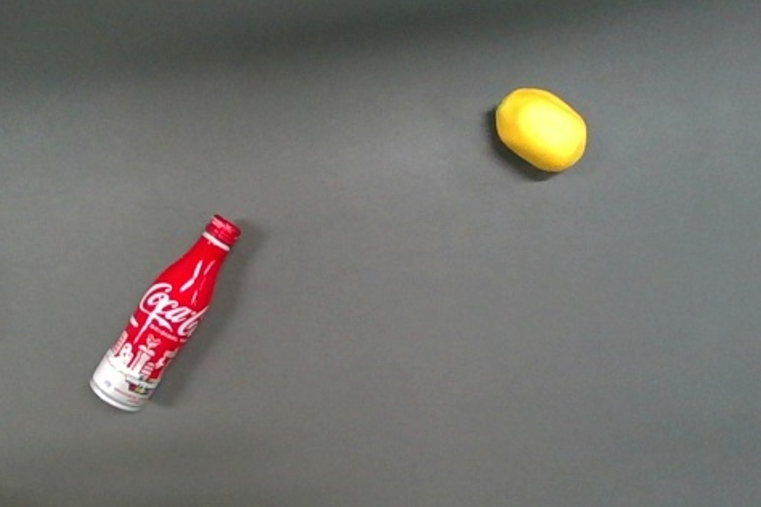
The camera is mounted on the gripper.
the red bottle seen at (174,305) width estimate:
52 mm
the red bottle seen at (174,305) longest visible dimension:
196 mm
